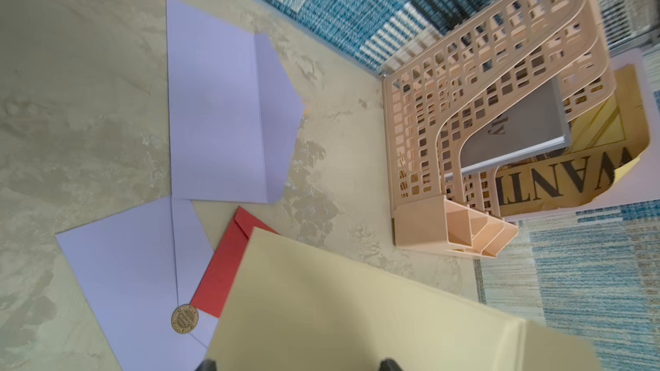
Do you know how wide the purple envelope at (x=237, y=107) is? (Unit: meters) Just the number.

0.149

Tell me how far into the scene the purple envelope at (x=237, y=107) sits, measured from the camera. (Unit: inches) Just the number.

12.8

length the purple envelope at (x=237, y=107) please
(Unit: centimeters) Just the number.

21.2

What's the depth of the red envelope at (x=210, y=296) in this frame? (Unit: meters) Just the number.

0.271

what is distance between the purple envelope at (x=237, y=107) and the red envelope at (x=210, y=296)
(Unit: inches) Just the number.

8.1

